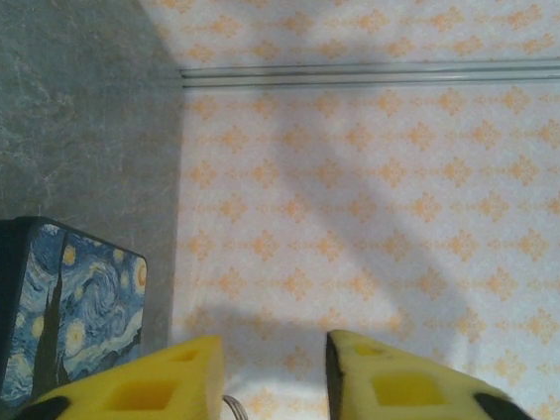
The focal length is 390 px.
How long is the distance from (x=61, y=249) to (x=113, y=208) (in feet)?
0.77

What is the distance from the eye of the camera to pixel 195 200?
76.7cm

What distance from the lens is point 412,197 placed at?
74.4 centimetres

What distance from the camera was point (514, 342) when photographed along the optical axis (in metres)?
0.68

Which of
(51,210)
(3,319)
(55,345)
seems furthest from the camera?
(51,210)

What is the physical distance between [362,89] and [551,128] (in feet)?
1.21

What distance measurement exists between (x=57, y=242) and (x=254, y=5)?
20.35 inches

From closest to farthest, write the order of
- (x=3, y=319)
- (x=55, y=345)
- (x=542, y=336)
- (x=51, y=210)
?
(x=3, y=319), (x=55, y=345), (x=51, y=210), (x=542, y=336)

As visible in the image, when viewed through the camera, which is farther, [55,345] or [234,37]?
[234,37]

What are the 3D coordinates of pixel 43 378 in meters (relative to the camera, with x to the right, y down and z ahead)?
(-0.137, 0.097, 0.221)

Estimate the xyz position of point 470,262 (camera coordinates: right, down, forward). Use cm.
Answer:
(34.8, 9.5, 71.4)

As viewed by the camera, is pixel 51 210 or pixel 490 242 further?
pixel 490 242

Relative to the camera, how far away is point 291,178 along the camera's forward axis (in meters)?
0.77

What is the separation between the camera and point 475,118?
76.3 centimetres

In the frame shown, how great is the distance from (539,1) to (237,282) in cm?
67.6

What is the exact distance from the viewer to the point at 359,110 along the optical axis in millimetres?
780

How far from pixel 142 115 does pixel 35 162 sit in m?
0.24

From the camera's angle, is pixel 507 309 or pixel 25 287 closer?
pixel 25 287

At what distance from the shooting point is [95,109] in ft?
1.38

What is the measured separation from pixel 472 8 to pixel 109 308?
2.189 ft

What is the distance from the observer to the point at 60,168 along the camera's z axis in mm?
359

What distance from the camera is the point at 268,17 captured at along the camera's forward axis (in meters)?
0.64

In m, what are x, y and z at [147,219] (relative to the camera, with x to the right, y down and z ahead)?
(-0.194, 0.014, 0.565)
